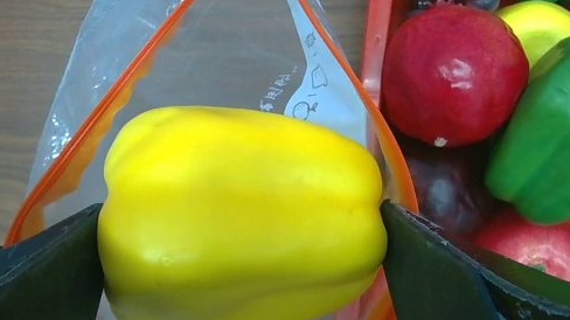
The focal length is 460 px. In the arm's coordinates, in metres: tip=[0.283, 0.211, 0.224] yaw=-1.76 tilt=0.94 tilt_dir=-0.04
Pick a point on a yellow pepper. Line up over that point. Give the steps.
Yellow pepper: pixel (242, 227)
Where the gripper would land: (243, 213)
Error right in the image ≈ 0.006 m
Error up in the image ≈ -0.001 m
Image right, in the arm's axes = (cos(yaw), sin(yaw)) = (cos(-1.76), sin(-1.76)) = (-0.188, -0.982)
Image up, in the arm's axes = (-sin(yaw), cos(yaw)) = (0.982, -0.188)
Move = error right × image right + error up × image up = 0.006 × (-0.188, -0.982) + (-0.001) × (0.982, -0.188) = (-0.002, -0.006) m
Goal = tip + move = (0.283, 0.211) + (-0.002, -0.006) = (0.281, 0.205) m
Length of the move = √((-0.002)² + (-0.006)²) = 0.006 m
Lined up already (within 0.02 m)? 0.006 < 0.02, so yes
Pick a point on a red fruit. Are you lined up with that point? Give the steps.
Red fruit: pixel (454, 75)
Where the gripper would land: (243, 213)
Error right in the image ≈ 0.087 m
Error up in the image ≈ 0.062 m
Image right, in the arm's axes = (cos(yaw), sin(yaw)) = (cos(-1.76), sin(-1.76)) = (-0.188, -0.982)
Image up, in the arm's axes = (-sin(yaw), cos(yaw)) = (0.982, -0.188)
Move = error right × image right + error up × image up = 0.087 × (-0.188, -0.982) + 0.062 × (0.982, -0.188) = (0.045, -0.097) m
Goal = tip + move = (0.283, 0.211) + (0.045, -0.097) = (0.328, 0.114) m
Length of the move = √(0.045² + (-0.097)²) = 0.107 m
Lined up (within 0.02 m)? 0.107 ≥ 0.02, so no
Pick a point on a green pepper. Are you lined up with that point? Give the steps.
Green pepper: pixel (550, 161)
Where the gripper would land: (243, 213)
Error right in the image ≈ 0.131 m
Error up in the image ≈ 0.020 m
Image right, in the arm's axes = (cos(yaw), sin(yaw)) = (cos(-1.76), sin(-1.76)) = (-0.188, -0.982)
Image up, in the arm's axes = (-sin(yaw), cos(yaw)) = (0.982, -0.188)
Move = error right × image right + error up × image up = 0.131 × (-0.188, -0.982) + 0.020 × (0.982, -0.188) = (-0.005, -0.132) m
Goal = tip + move = (0.283, 0.211) + (-0.005, -0.132) = (0.278, 0.079) m
Length of the move = √((-0.005)² + (-0.132)²) = 0.132 m
Lined up (within 0.02 m)? 0.132 ≥ 0.02, so no
